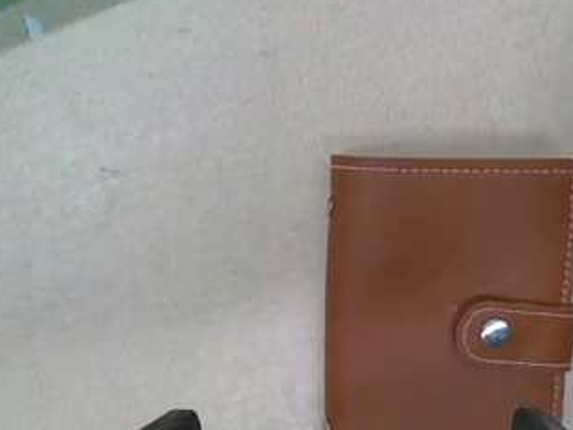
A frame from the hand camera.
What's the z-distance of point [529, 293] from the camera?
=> 21 cm
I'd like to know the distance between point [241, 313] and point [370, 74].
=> 9 cm
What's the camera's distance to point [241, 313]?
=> 24 cm
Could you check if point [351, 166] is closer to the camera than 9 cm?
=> no
